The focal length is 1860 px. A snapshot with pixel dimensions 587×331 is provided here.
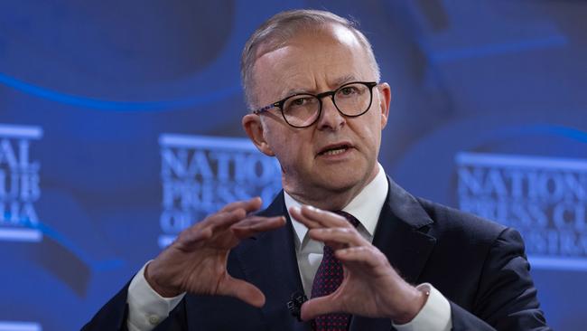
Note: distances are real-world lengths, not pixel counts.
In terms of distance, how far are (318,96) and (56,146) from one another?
260cm

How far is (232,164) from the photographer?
7387 millimetres

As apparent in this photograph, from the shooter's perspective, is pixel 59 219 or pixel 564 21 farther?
pixel 564 21

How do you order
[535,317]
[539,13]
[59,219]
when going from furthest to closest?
[539,13]
[59,219]
[535,317]

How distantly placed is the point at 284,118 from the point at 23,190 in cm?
234

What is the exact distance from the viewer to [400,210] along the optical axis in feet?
15.7

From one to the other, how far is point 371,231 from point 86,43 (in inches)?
112

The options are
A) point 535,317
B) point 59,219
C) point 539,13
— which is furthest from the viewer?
point 539,13

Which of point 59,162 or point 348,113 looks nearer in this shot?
point 348,113

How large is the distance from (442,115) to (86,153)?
1624 mm

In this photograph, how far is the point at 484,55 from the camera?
8.11 meters

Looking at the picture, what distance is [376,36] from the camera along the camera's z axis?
26.1 ft

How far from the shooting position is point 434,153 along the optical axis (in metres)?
7.78

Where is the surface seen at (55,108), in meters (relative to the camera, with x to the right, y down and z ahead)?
(-0.92, -0.22, 7.21)

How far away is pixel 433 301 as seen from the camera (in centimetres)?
382

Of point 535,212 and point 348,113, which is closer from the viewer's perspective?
point 348,113

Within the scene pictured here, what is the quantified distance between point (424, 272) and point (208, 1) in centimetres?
337

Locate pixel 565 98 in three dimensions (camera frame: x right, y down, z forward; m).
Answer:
(1.20, -0.30, 8.22)

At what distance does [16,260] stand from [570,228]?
7.74ft

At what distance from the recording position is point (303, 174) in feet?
15.6

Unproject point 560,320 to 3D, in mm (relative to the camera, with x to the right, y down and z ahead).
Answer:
(1124, 652, 7852)

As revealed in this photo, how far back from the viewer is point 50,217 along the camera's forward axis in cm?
697

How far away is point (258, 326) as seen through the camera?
180 inches
